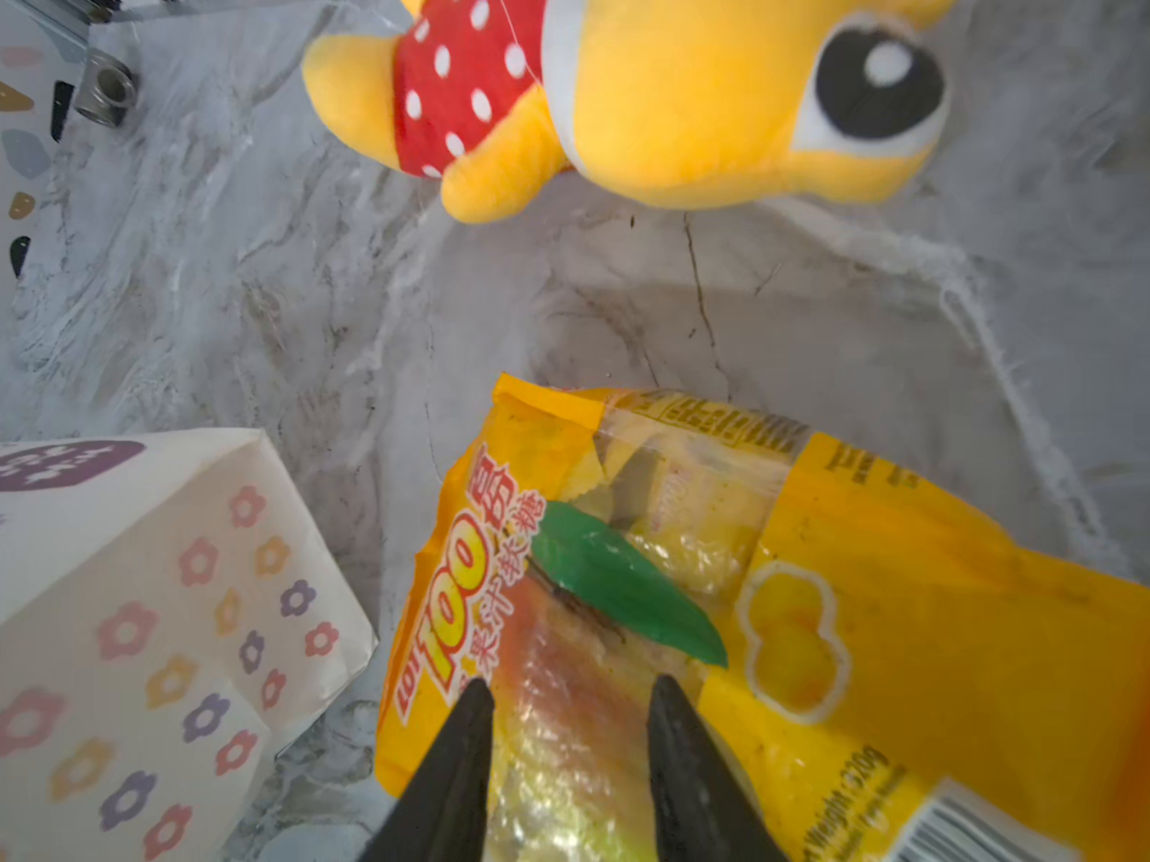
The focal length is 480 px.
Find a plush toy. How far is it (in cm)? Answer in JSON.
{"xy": [703, 102], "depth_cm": 12.0}
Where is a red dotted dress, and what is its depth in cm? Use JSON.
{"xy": [468, 60], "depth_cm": 16.6}
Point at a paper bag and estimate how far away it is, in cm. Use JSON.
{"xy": [132, 626], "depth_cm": 13.8}
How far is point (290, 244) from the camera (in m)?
0.29
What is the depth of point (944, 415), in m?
0.15
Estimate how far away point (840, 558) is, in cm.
9.5
